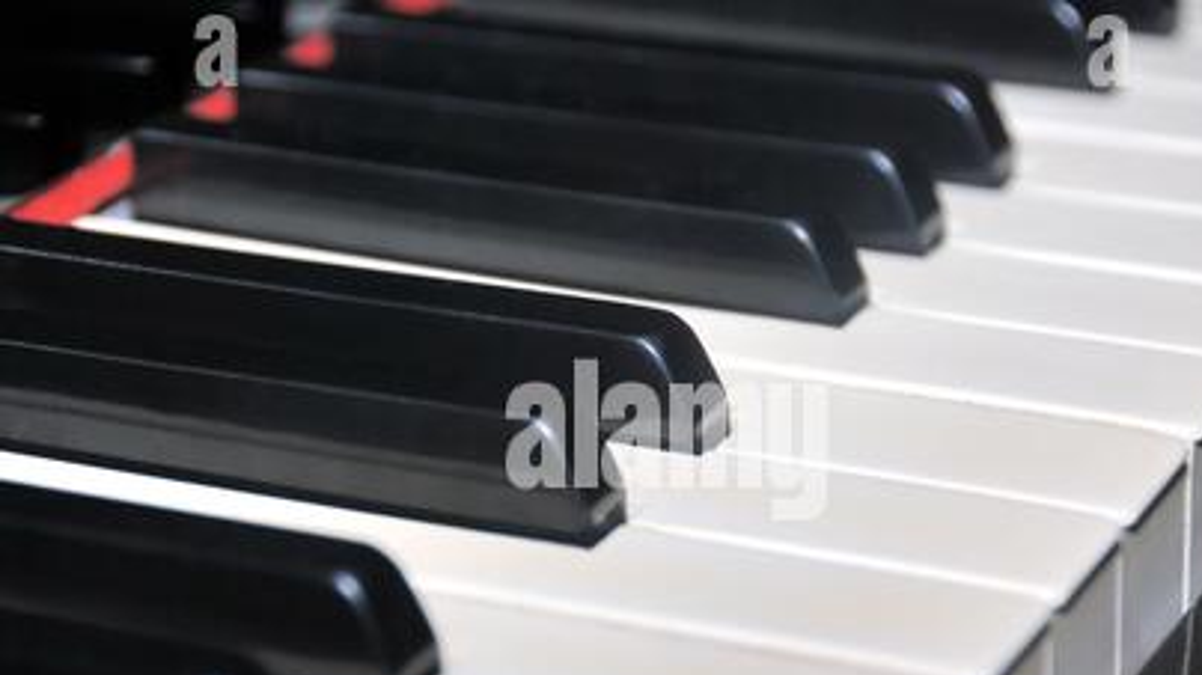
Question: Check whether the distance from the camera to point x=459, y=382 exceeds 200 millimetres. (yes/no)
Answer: Yes

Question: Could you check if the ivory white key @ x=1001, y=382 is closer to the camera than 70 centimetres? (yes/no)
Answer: Yes

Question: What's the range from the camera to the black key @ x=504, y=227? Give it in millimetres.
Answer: Its depth is about 523 millimetres.

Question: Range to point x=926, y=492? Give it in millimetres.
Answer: The depth is 462 millimetres.

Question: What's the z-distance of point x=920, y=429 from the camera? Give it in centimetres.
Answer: Approximately 47.8 centimetres.

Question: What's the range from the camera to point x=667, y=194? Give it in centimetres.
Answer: Its depth is about 51.9 centimetres.

